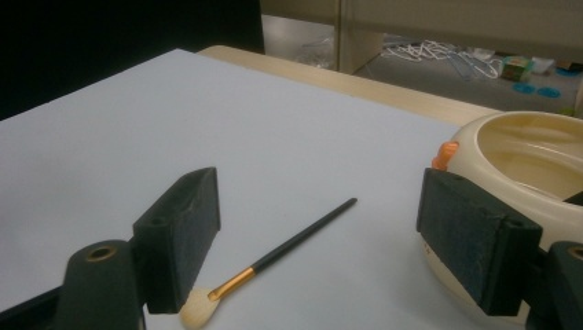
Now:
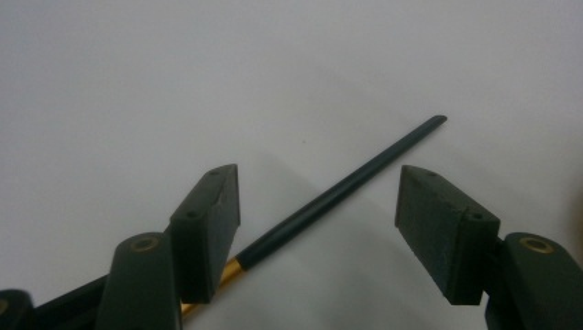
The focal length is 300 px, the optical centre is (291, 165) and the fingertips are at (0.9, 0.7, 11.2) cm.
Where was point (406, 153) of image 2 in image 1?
[338, 215]
